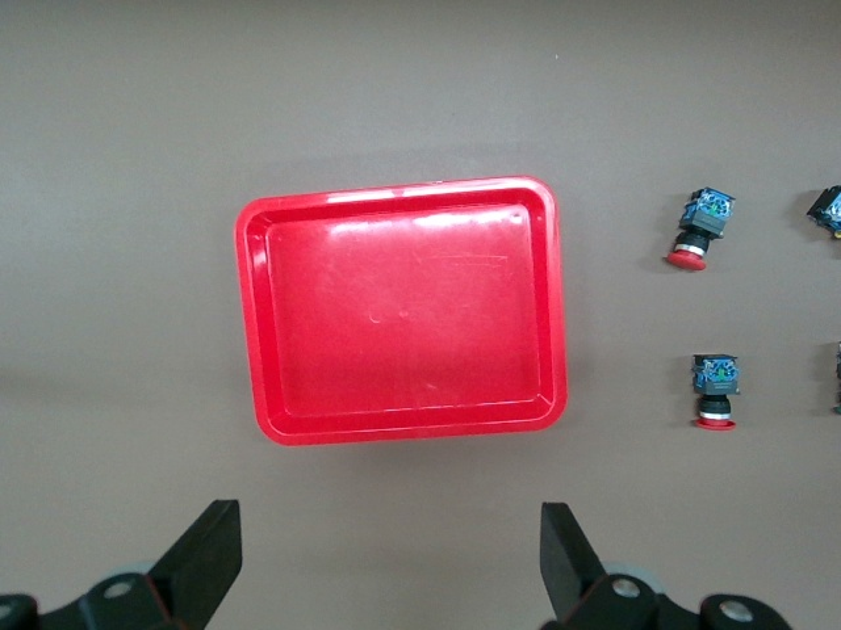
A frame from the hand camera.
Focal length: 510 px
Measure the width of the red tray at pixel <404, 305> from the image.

0.328 meters

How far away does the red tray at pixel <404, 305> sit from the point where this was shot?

Looks like 0.551 meters.

